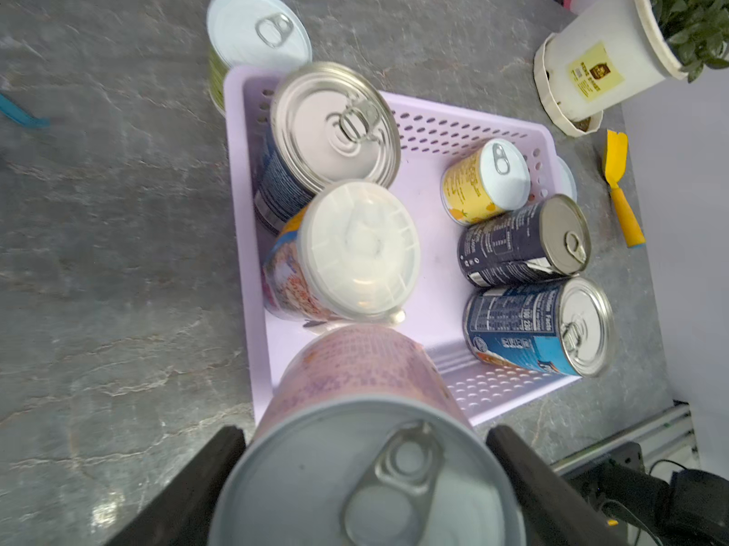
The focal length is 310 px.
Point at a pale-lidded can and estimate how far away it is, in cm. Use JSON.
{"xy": [257, 32], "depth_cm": 22.8}
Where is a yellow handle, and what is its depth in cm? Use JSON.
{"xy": [628, 220], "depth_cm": 52.8}
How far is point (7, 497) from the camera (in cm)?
18.4
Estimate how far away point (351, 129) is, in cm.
18.9
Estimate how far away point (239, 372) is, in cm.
24.8
